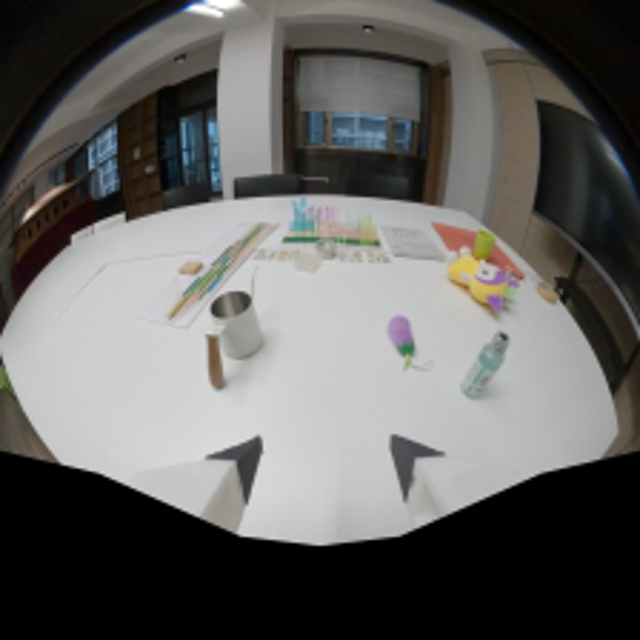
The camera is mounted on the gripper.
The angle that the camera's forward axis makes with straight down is 49 degrees.
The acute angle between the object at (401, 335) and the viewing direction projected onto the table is 15 degrees.
